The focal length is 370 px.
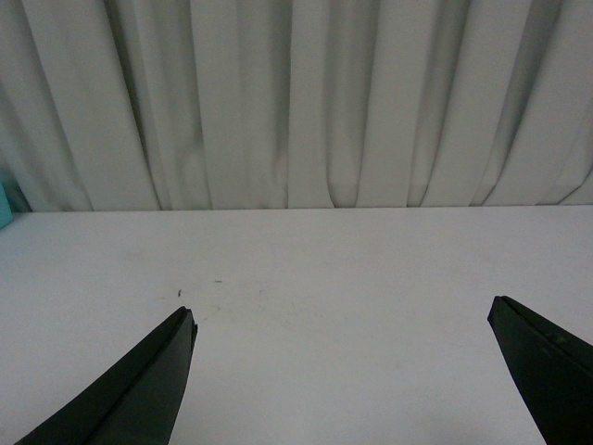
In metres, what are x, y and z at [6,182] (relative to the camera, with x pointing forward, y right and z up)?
(0.654, -0.521, 0.080)

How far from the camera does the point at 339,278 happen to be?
522mm

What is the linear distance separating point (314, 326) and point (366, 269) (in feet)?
0.468

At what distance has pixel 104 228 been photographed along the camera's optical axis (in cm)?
65.7

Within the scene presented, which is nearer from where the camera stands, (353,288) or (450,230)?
(353,288)

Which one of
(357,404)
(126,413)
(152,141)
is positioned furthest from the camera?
(152,141)

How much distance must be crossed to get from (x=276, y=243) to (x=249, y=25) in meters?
0.323

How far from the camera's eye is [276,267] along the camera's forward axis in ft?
1.796

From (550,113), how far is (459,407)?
474 mm

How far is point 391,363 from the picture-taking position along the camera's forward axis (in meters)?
0.394

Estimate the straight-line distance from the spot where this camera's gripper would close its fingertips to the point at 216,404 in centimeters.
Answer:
30.6

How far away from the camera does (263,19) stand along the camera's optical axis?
0.501 meters

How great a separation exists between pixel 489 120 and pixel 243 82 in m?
0.384

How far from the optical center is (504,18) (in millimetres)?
494

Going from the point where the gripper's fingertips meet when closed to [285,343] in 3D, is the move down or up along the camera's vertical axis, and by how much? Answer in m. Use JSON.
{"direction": "down", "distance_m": 0.110}

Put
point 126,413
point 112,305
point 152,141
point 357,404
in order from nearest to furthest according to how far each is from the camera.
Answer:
point 126,413 < point 357,404 < point 112,305 < point 152,141

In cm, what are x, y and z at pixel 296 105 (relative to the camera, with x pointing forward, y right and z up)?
(55.9, -0.1, 18.5)

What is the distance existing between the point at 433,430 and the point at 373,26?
0.504 m

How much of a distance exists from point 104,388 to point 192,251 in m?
0.527

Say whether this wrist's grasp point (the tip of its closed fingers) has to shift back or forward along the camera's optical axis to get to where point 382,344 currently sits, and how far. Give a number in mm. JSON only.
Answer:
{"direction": "forward", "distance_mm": 316}

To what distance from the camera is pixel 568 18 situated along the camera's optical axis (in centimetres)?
49.4

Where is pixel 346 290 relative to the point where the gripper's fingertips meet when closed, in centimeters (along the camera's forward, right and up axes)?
(39.8, 6.0, -6.3)

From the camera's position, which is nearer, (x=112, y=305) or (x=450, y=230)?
(x=112, y=305)

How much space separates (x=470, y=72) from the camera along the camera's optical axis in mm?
534

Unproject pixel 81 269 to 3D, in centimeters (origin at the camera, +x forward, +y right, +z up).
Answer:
(55.0, -32.4, -6.4)

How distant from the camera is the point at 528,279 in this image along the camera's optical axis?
52.0cm
